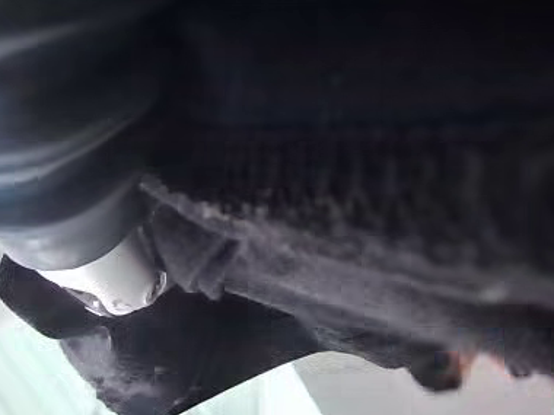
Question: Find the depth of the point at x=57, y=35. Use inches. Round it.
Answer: around 2 inches

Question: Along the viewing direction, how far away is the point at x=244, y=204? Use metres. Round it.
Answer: around 0.06 metres

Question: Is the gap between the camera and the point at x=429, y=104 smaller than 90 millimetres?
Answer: yes

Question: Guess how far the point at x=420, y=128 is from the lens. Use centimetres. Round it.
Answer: around 5 centimetres

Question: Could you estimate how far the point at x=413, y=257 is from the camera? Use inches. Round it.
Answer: around 2 inches

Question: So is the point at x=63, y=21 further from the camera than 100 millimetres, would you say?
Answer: no

